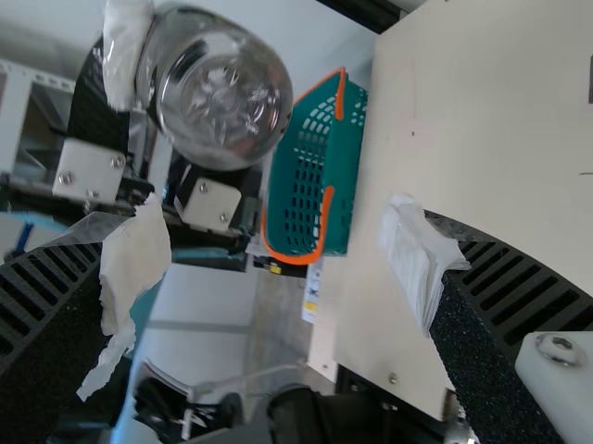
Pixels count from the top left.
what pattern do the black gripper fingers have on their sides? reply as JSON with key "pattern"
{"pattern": "parallel slots"}
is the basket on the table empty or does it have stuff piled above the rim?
Nothing is piled above the rim of the basket.
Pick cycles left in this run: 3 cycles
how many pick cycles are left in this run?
There are 3 cycles left in this run.
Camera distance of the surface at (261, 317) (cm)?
239.1 centimeters
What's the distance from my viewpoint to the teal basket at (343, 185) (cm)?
64.9 centimeters
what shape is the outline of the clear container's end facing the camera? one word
Round
